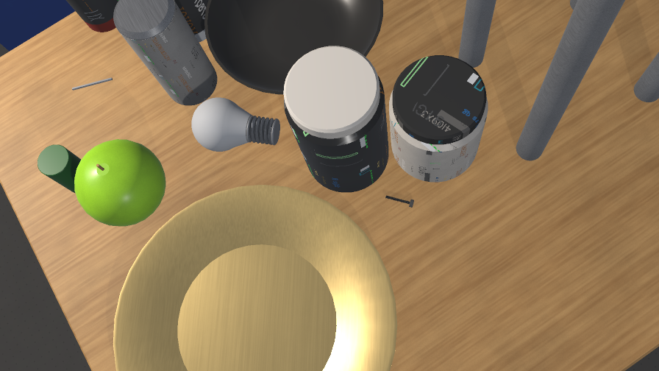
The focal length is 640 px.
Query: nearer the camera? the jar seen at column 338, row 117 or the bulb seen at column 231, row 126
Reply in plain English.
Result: Going with the jar.
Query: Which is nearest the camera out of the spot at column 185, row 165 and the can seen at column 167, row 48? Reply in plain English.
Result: Pretty sure it's the can seen at column 167, row 48.
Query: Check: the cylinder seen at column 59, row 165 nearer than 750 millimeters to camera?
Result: Yes.
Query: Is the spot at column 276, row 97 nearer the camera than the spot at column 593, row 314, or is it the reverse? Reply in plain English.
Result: The spot at column 593, row 314 is closer to the camera.
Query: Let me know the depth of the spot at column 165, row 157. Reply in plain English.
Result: It's roughly 634 millimeters from the lens.
